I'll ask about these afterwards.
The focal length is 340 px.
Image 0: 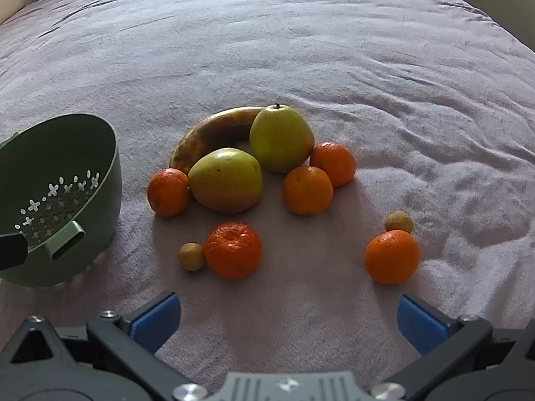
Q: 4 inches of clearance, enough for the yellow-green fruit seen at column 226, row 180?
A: yes
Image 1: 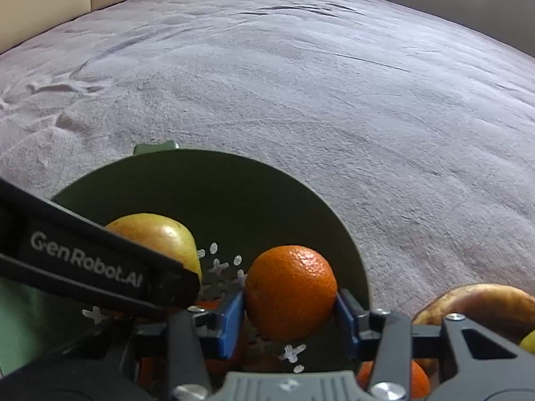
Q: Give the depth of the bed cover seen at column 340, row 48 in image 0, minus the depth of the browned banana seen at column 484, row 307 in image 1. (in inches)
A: 12.4 inches
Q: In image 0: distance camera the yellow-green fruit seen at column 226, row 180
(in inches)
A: 11.3 inches
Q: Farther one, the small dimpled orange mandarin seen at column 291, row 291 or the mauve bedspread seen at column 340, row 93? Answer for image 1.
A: the mauve bedspread
